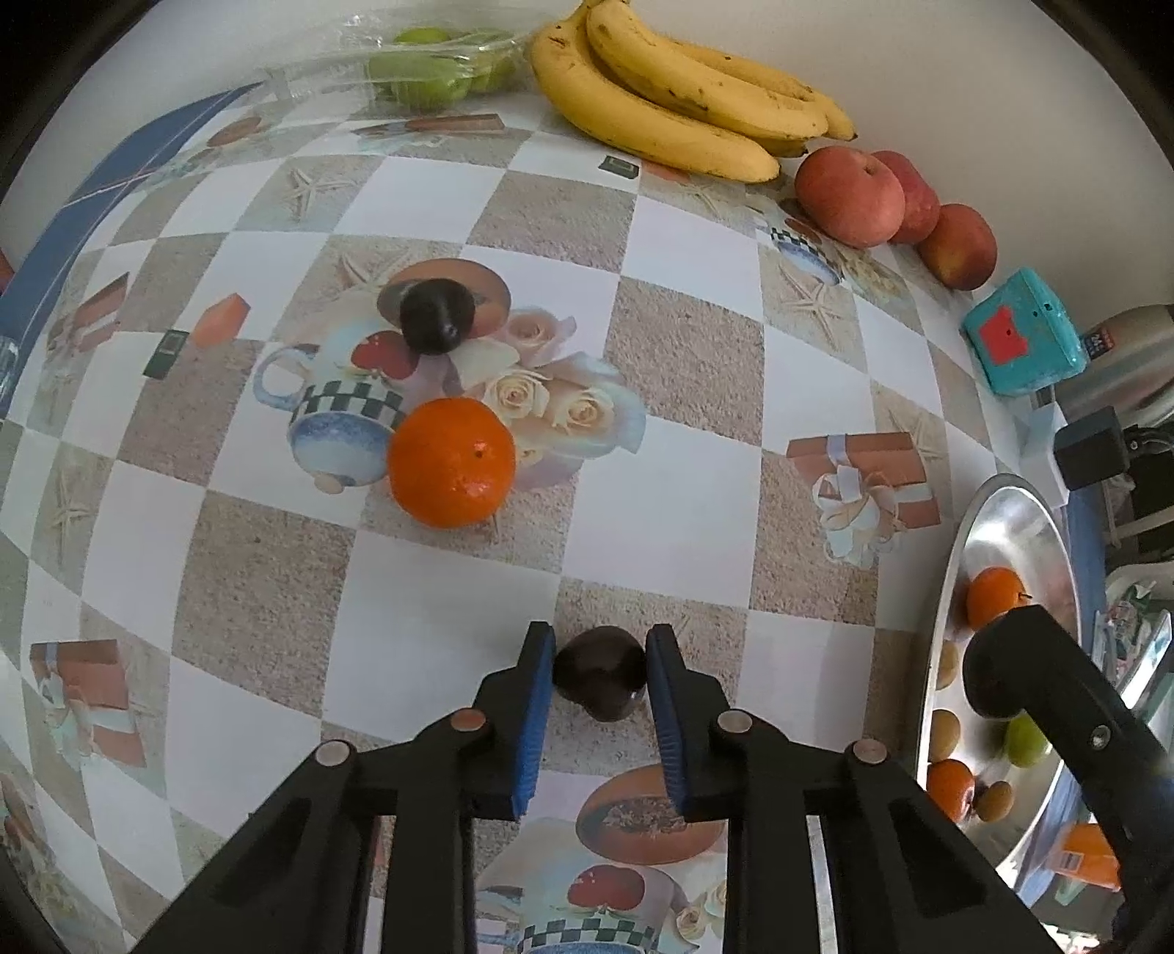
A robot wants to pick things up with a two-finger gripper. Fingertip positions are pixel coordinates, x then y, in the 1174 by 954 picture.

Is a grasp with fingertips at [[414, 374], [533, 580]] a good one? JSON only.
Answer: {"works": true}

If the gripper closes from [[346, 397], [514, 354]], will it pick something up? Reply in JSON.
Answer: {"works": false, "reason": "misses"}

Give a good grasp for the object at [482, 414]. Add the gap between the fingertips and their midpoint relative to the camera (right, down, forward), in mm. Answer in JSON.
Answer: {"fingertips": [[364, 504], [547, 451]], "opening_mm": 59, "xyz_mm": [-42, -12, 131]}

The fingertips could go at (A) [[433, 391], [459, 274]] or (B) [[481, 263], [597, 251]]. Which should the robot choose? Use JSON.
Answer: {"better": "A", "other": "misses"}

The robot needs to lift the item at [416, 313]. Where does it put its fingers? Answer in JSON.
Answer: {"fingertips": [[373, 341], [506, 314]]}

